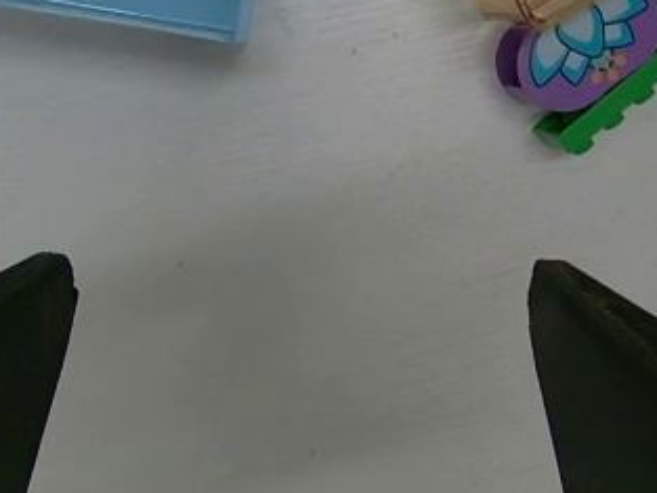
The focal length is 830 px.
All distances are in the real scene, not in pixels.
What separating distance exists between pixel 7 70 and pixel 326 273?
0.158m

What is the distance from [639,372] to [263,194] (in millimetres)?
266

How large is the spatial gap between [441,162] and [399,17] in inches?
2.54

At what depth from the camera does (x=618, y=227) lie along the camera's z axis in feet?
1.215

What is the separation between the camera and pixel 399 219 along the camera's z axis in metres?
0.361

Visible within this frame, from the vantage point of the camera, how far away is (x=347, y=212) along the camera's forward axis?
1.175ft

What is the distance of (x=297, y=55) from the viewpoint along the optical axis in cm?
33.9

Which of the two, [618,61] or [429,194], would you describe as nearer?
[618,61]

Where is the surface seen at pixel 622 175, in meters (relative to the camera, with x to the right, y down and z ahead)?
(0.130, -0.032, 0.364)

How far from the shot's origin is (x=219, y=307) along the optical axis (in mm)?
364

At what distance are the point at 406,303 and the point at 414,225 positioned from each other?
0.036 metres

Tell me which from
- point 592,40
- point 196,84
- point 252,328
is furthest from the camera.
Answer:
point 252,328

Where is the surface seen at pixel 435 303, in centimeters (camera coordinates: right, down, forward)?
(4.8, 2.5, 37.2)

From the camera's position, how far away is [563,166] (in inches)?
14.22

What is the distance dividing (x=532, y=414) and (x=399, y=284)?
91 millimetres

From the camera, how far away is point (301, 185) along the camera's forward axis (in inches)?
13.91

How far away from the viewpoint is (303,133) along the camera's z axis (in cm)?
34.8

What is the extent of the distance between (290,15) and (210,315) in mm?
134

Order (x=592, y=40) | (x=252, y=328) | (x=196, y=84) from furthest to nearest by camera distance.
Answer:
(x=252, y=328), (x=196, y=84), (x=592, y=40)

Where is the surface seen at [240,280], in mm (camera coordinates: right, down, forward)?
(-38, 14, 362)

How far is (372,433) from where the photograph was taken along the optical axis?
0.386 metres

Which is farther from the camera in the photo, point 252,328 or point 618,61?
point 252,328

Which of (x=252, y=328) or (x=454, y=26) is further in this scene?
(x=252, y=328)
